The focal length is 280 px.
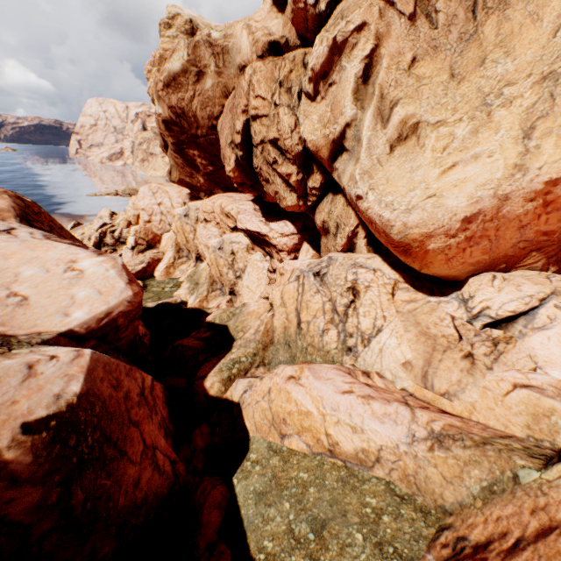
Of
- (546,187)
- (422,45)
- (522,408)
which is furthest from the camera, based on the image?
(422,45)

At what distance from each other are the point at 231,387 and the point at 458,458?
9.93 meters

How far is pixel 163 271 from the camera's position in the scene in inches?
1448

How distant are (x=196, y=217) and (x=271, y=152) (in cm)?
2064

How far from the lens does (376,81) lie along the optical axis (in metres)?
12.4

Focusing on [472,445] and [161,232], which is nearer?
[472,445]

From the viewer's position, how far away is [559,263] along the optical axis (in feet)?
45.1

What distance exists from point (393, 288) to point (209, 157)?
2509cm

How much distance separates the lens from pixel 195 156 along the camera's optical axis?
30.4 meters

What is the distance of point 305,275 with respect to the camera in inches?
621

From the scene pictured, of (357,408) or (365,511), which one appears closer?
(365,511)

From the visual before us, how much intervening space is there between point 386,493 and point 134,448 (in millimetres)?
7631

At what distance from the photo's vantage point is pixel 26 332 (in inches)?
365

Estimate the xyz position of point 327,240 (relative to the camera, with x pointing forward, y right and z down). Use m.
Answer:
(19.06, 3.19, -2.71)

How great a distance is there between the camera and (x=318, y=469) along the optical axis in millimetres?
9688

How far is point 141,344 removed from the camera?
1514 centimetres

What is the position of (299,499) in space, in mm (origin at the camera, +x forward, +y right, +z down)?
(9000, 605, 7017)

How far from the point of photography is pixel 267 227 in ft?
74.2

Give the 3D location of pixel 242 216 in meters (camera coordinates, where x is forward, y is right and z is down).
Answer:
(24.08, -3.27, -5.46)

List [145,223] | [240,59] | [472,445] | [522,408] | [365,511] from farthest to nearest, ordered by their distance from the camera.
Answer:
[145,223]
[240,59]
[522,408]
[365,511]
[472,445]

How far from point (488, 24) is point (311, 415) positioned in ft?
62.6

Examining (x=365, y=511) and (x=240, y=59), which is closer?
(x=365, y=511)

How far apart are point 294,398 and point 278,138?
44.7 ft
